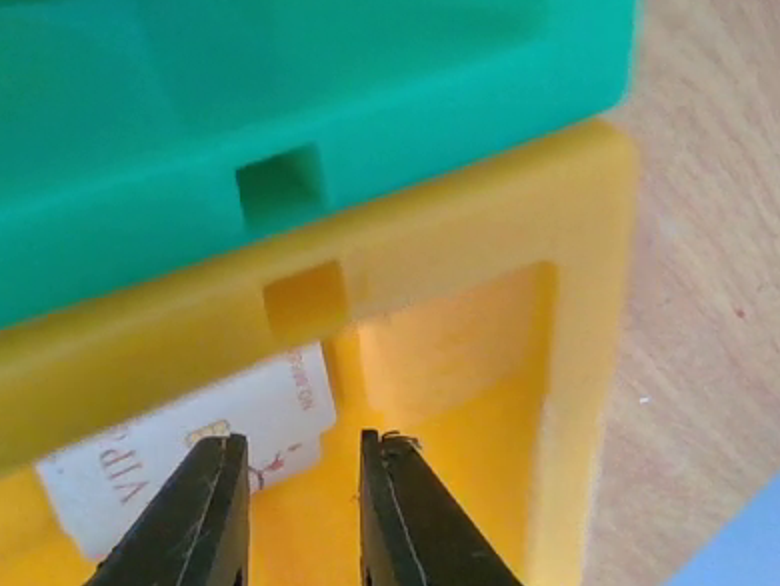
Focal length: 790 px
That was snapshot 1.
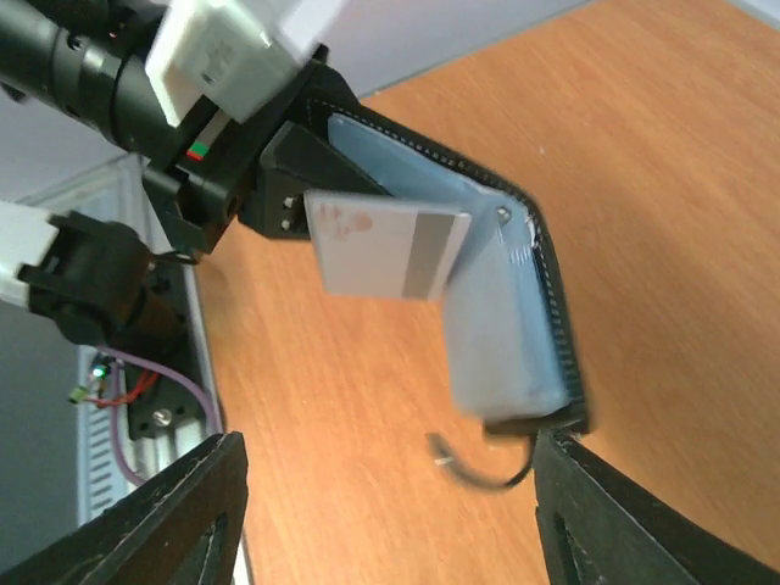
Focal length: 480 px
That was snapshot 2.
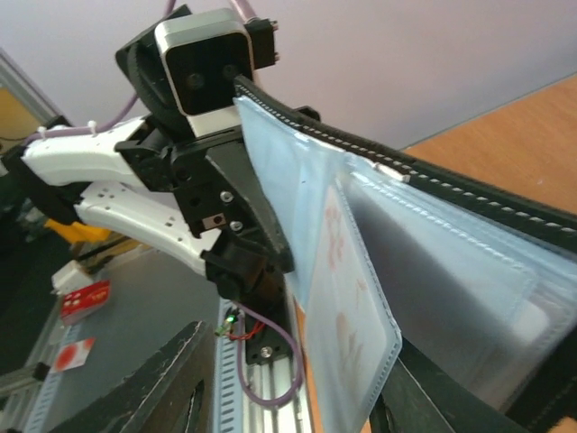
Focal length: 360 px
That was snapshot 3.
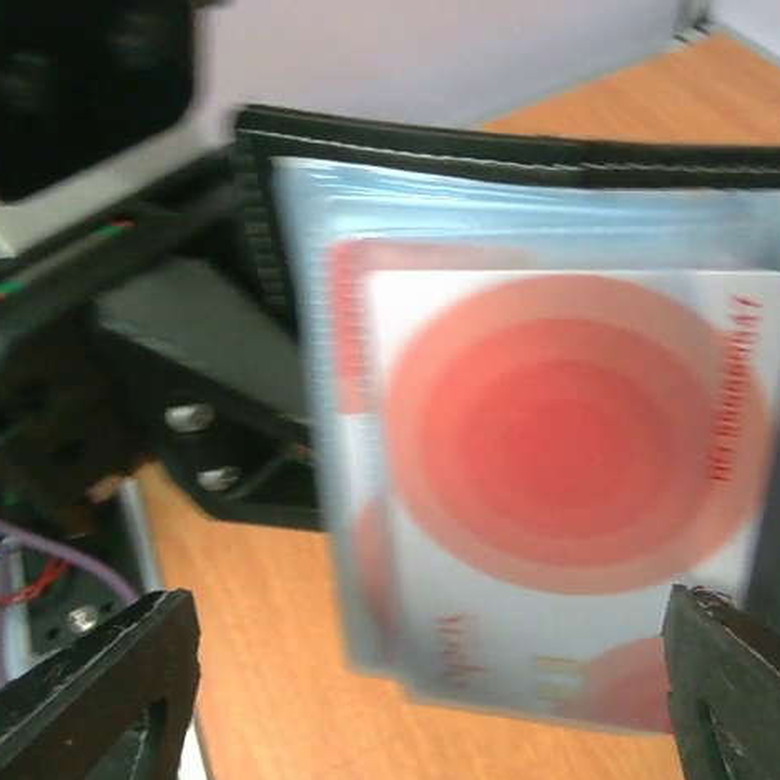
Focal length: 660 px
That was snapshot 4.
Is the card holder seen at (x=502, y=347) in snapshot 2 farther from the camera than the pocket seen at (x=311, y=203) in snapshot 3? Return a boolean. true
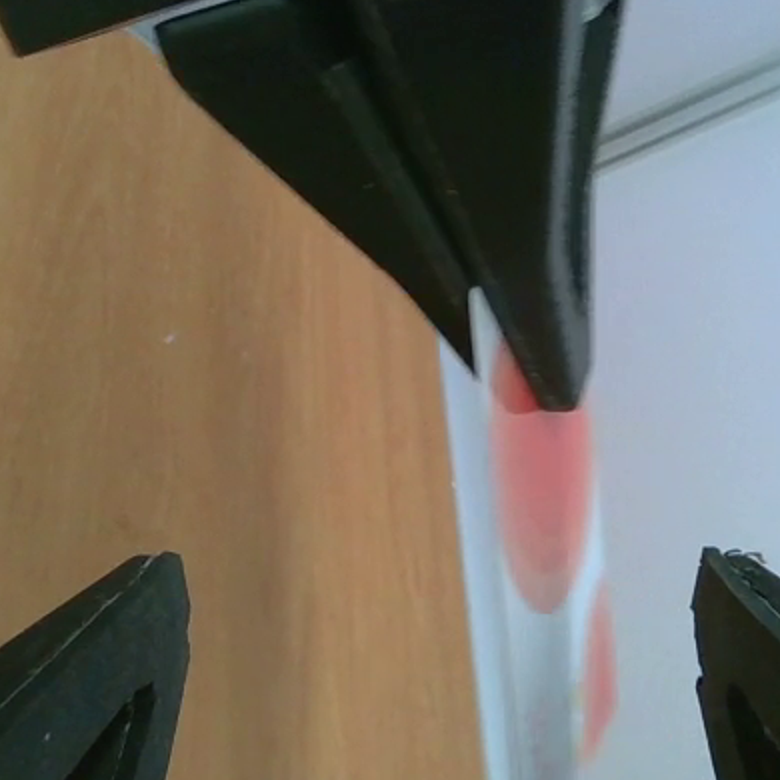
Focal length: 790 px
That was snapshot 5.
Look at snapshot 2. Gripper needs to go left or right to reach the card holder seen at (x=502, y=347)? right
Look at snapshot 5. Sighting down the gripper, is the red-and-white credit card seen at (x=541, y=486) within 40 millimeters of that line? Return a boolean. true
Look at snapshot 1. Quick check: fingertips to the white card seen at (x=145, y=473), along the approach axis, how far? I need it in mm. approximately 45 millimeters
